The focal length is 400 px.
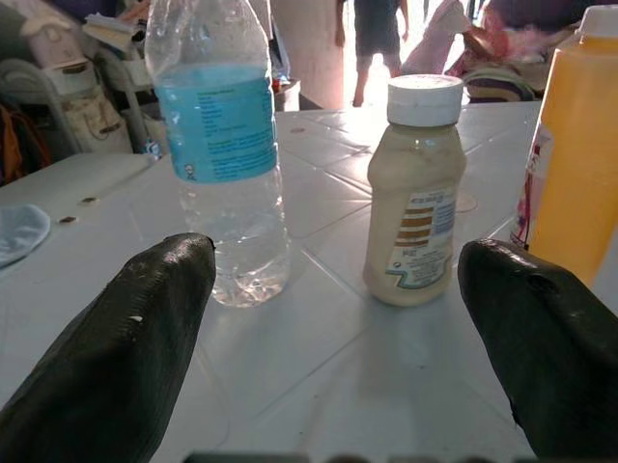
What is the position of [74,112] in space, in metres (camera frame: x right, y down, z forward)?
(-0.822, -0.416, 1.337)

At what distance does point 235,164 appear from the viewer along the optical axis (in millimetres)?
212

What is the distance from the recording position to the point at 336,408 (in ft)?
0.650

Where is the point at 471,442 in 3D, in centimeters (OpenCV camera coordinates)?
(7.4, 9.8, 17.8)

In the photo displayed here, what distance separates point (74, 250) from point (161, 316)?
342 mm

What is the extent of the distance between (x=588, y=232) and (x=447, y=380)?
11.4 cm

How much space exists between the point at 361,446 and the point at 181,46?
0.677 ft

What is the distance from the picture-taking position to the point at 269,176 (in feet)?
0.755

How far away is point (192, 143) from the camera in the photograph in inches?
7.83

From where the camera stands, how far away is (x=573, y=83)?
0.186 m

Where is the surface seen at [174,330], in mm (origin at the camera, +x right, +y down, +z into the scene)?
(-26, 19, 74)

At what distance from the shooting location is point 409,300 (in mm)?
248

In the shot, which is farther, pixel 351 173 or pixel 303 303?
pixel 351 173

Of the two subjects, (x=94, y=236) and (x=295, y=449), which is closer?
(x=295, y=449)

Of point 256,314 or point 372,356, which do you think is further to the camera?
point 256,314

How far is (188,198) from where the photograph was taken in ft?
0.718

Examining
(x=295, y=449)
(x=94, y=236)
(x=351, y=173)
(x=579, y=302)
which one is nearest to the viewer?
(x=579, y=302)

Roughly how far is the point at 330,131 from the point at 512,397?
55.7cm

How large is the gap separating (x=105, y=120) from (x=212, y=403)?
1473mm

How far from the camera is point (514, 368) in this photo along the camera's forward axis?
7.7 cm

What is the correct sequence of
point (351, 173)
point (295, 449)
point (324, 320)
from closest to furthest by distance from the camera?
1. point (295, 449)
2. point (324, 320)
3. point (351, 173)

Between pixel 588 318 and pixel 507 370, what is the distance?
2.3 centimetres

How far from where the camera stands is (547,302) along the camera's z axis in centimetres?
6.6
